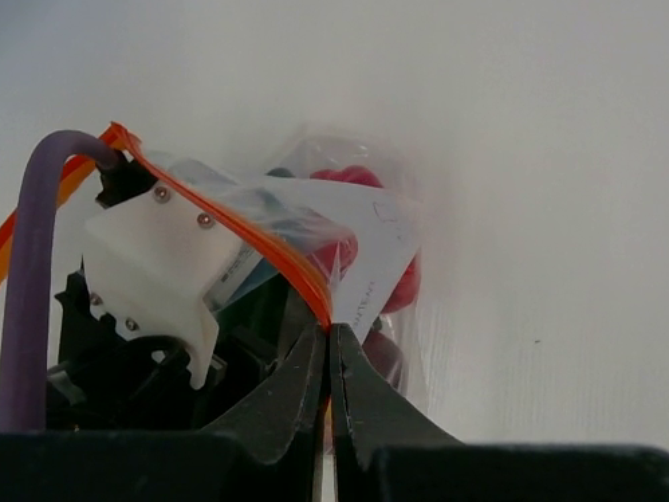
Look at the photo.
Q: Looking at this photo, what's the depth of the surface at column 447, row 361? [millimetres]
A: The depth is 367 mm.
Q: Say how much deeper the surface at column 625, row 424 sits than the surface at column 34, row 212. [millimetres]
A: Close to 256 mm.
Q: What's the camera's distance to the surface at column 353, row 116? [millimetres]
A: I'd say 379 mm.
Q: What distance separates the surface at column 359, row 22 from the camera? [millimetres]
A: It's 388 mm away.
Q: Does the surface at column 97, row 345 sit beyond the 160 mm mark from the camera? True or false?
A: true
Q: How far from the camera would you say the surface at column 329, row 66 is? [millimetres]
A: Depth: 381 mm.
